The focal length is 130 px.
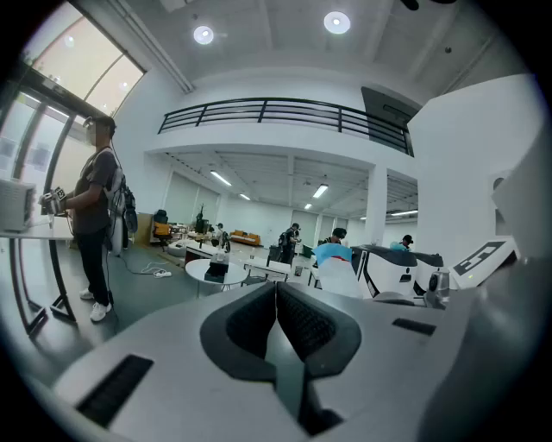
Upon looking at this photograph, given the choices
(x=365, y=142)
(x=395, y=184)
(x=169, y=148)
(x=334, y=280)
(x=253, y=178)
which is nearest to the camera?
(x=334, y=280)

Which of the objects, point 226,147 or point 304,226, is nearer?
point 226,147

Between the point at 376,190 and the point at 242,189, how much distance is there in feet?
17.510

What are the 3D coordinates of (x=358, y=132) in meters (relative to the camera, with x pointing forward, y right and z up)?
(2.134, 1.661, 1.767)

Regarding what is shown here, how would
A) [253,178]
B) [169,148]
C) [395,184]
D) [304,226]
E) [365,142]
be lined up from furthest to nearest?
[304,226] → [253,178] → [395,184] → [169,148] → [365,142]

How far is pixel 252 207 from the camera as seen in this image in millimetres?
7129

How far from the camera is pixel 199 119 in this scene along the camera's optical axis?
93.78 inches

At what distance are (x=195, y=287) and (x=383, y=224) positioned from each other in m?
3.097

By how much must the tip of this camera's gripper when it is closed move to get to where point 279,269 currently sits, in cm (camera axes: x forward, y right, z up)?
(181.7, 2.7, -72.1)

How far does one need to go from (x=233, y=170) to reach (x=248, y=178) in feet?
2.311

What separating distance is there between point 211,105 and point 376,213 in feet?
13.674

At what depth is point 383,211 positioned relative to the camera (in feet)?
5.807

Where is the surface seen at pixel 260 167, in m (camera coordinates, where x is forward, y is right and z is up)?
(3.549, -0.447, 1.447)

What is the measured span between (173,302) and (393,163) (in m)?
3.976

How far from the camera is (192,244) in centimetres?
218.6

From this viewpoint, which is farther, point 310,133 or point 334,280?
point 310,133

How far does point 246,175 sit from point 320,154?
116.85 inches

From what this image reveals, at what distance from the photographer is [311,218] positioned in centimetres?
702.8

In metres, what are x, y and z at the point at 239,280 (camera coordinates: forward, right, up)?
(0.923, -0.283, -0.463)

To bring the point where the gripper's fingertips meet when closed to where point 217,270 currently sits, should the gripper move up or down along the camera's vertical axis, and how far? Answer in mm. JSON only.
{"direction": "down", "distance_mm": 359}

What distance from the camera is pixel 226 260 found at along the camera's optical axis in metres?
1.079

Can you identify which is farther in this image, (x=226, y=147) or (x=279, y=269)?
(x=226, y=147)

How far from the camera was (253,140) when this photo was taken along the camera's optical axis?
2.038m

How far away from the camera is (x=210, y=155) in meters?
2.869

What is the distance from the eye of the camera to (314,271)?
2129mm

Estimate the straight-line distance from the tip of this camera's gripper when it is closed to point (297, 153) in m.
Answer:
2.348

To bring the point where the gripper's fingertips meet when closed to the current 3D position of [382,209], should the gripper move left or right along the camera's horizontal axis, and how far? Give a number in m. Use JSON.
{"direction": "right", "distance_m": 1.691}
